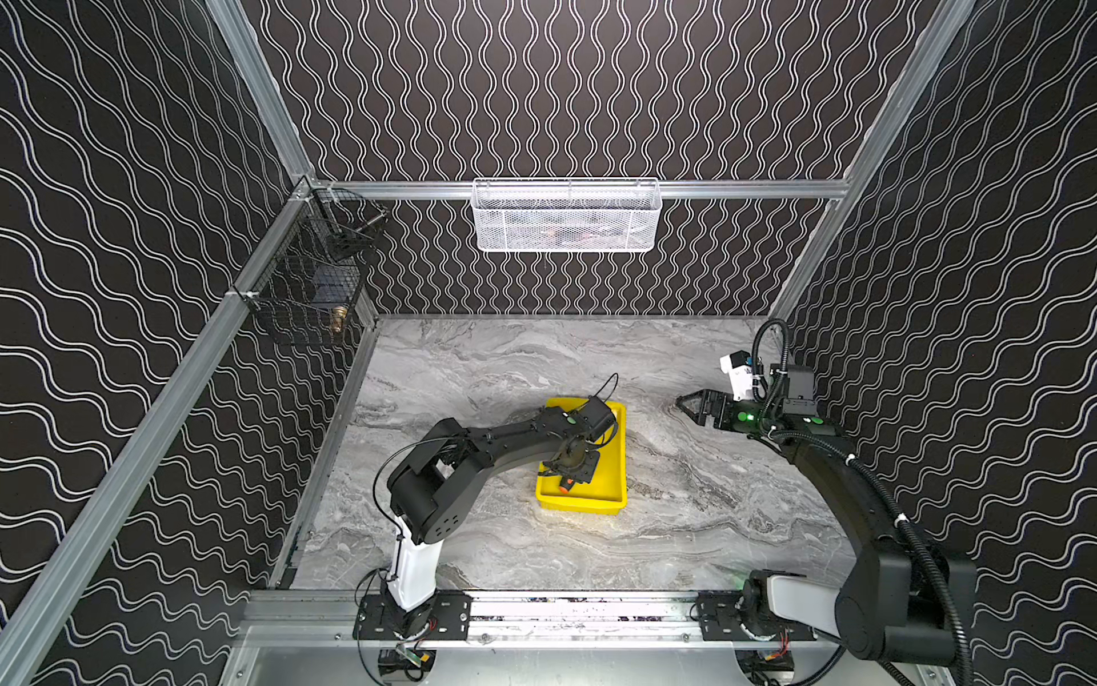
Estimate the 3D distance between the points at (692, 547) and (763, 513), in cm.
17.2
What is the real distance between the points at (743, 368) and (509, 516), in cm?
54.1
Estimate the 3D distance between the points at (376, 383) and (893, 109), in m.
1.252
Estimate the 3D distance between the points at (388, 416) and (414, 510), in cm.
57.7
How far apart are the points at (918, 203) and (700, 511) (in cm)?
70.9
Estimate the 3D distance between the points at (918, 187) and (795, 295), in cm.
41.3
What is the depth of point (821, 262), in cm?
107.3
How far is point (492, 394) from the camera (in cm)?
106.6
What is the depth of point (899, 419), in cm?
81.3
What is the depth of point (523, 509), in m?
0.889
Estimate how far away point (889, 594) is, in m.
0.415
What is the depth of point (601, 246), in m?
0.926
